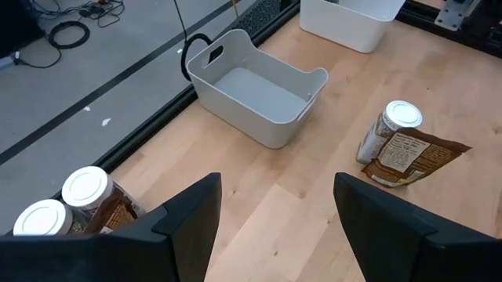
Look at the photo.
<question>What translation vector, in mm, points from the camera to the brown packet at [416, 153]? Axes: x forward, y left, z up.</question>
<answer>(310, -201, -12)</answer>
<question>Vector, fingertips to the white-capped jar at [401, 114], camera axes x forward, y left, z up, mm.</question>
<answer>(207, -176, 55)</answer>
